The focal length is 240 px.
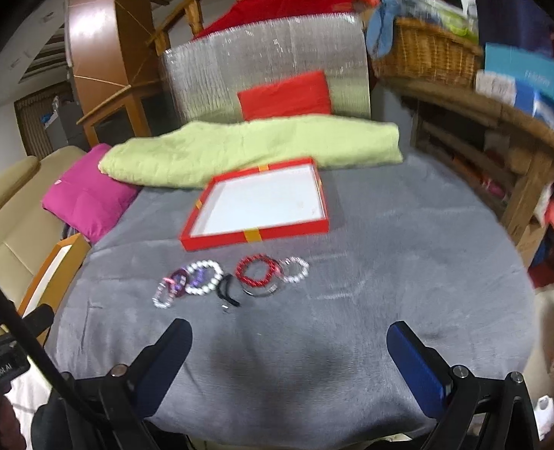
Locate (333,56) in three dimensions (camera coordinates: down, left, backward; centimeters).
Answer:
(-78.5, -24.0, -84.9)

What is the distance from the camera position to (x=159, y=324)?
0.297 meters

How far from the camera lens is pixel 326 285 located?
307mm

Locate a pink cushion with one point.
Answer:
[87,194]

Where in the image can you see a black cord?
(227, 287)

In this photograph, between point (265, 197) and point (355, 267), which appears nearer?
point (355, 267)

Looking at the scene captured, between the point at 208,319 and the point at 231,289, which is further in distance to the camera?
the point at 231,289

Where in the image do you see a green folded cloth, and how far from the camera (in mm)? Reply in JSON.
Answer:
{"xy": [253, 150], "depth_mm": 611}

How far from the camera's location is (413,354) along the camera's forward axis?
0.221 feet

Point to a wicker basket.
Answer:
(425, 53)

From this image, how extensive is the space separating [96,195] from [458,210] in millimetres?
992

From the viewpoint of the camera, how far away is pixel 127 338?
28.3cm

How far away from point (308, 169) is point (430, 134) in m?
0.767

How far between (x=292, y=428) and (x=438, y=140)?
3.738ft

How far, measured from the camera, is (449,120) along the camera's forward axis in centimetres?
76.4

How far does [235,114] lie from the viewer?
3.601 feet

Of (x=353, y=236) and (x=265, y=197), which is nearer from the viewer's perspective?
(x=353, y=236)

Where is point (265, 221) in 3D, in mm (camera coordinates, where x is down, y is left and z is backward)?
(-7, 22, -445)

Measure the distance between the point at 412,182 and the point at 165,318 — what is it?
60.3 cm

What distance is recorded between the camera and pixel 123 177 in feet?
1.984

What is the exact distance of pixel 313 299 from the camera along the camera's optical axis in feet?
0.963
